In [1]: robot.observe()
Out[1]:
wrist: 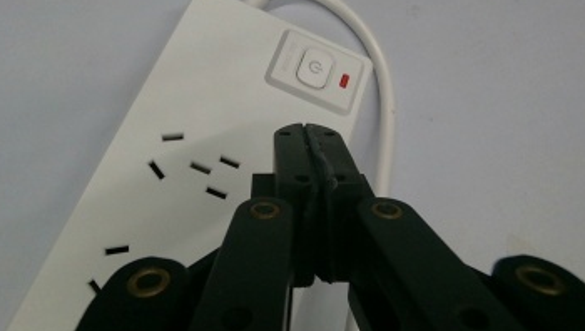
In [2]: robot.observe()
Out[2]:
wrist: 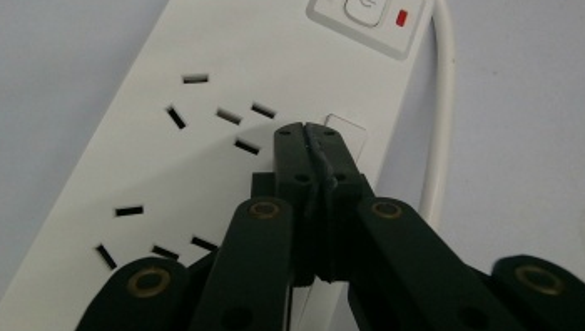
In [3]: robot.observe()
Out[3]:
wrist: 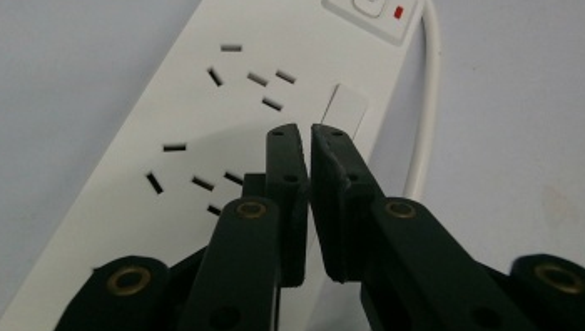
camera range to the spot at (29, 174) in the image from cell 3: 13 cm.
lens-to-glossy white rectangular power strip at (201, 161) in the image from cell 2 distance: 11 cm.
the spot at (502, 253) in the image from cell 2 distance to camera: 15 cm.
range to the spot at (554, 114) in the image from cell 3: 20 cm.
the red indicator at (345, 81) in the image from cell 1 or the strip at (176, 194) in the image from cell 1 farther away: The red indicator.
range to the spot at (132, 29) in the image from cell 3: 15 cm.
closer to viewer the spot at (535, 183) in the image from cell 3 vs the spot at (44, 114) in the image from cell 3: The spot at (44, 114) in the image from cell 3.
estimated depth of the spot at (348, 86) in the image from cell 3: 14 cm.
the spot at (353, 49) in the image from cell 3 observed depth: 15 cm.
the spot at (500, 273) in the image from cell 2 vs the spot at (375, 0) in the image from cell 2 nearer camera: The spot at (500, 273) in the image from cell 2.
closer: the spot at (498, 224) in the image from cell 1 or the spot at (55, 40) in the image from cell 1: The spot at (55, 40) in the image from cell 1.
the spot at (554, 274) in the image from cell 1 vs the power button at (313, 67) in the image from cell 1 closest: The spot at (554, 274) in the image from cell 1.
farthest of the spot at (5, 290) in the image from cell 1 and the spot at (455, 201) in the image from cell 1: The spot at (455, 201) in the image from cell 1.
